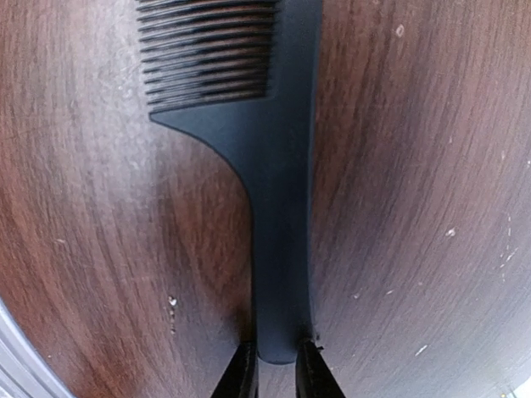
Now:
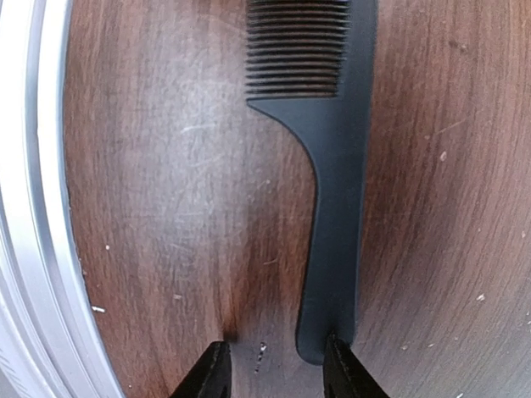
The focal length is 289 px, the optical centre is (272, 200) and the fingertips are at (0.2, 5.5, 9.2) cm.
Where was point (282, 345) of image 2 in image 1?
[195, 298]
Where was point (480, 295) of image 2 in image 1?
[450, 229]
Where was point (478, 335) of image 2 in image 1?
[446, 280]
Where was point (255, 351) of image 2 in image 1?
[165, 307]
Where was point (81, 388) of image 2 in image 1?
[15, 371]
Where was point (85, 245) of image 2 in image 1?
out of view
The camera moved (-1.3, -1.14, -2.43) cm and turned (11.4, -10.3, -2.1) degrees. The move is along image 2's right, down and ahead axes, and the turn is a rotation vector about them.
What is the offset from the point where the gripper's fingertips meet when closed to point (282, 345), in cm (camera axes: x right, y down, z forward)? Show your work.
Same point in image 1: (195, 298)
Lens distortion: too large to triangulate
Estimated depth ≈ 9.6 cm
Right of the camera ≈ 0.4 cm
Down from the camera ≈ 5.3 cm
Offset = (right, down, depth) - fingertips = (0.4, 5.3, 9.6) - (0.2, 5.5, 9.2) = (0.2, -0.2, 0.4) cm
If I closed now, would that point be between the fingertips? yes
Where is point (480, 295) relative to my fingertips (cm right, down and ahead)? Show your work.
Same point in image 1: (450, 229)
Lens distortion: too large to triangulate
Estimated depth ≈ 8.7 cm
Right of the camera ≈ 8.0 cm
Down from the camera ≈ 3.6 cm
Offset = (right, down, depth) - fingertips = (8.0, 3.6, 8.7) - (0.2, 5.5, 9.2) = (7.8, -1.9, -0.5) cm
If I closed now, would that point be between the fingertips? no
